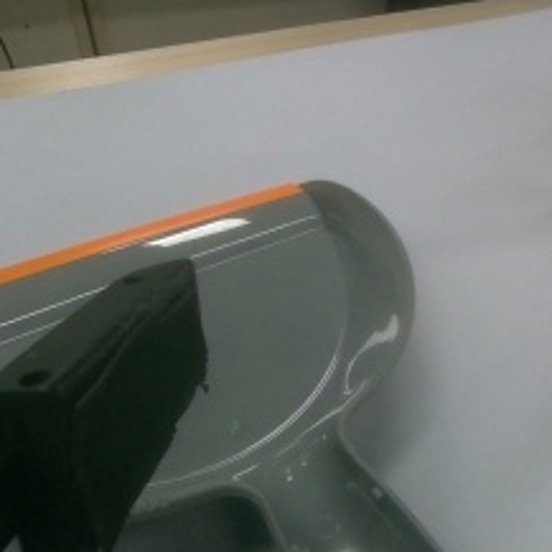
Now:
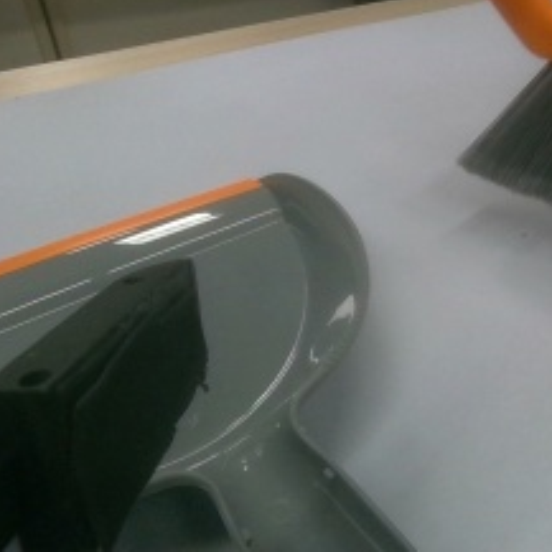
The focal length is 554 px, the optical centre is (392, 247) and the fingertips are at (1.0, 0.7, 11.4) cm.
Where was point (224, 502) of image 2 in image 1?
[272, 514]
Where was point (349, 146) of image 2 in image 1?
[390, 154]
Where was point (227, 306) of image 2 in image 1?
[263, 313]
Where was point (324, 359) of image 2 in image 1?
[369, 374]
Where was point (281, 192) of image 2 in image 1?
[321, 198]
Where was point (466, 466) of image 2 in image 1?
[508, 489]
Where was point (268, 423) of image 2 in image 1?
[314, 434]
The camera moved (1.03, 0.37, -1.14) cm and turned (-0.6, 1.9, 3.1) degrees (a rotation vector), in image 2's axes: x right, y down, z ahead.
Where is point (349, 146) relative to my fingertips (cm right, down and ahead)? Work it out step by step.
Match in image 1: (390, 154)
Lens distortion: small
Without the rotation = (390, 154) rotated by (0.6, -1.9, -3.1) degrees = (366, 149)
Disparity in x = 366 - 349 = 17 px
Pixels from centre = 366 - 392 = -26 px
Depth = (focal length * move right - pixels from centre * move ahead) / disparity = (554 * 1.03 - (-26) * (-1.14)) / 17 = (570.62 - 29.64) / 17 = 540.98 / 17 = 31.8 cm
Right of the camera = (x - centre x) * depth / focal length = (349 - 392) * 31.8 / 554 = -2.5 cm
Down from the camera = (y - centre y) * depth / focal length = (146 - 247) * 31.8 / 554 = -5.8 cm
From the fingertips = (right, down, depth) - fingertips = (-2.5, -5.8, 31.8) - (1.0, 0.7, 11.4) = (-3.5, -6.5, 20.4) cm
Would the fingertips close on that exact spot? no
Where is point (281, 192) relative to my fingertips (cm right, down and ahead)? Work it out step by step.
Match in image 1: (321, 198)
Lens distortion: small
Without the rotation = (321, 198) rotated by (0.6, -1.9, -3.1) degrees = (299, 196)
Disparity in x = 299 - 281 = 18 px
Pixels from centre = 299 - 392 = -93 px
Depth = (focal length * move right - pixels from centre * move ahead) / disparity = (554 * 1.03 - (-93) * (-1.14)) / 18 = (570.62 - 106.02) / 18 = 464.6 / 18 = 25.8 cm
Right of the camera = (x - centre x) * depth / focal length = (281 - 392) * 25.8 / 554 = -5.2 cm
Down from the camera = (y - centre y) * depth / focal length = (192 - 247) * 25.8 / 554 = -2.6 cm
From the fingertips = (right, down, depth) - fingertips = (-5.2, -2.6, 25.8) - (1.0, 0.7, 11.4) = (-6.2, -3.3, 14.4) cm
Would the fingertips close on that exact spot? no
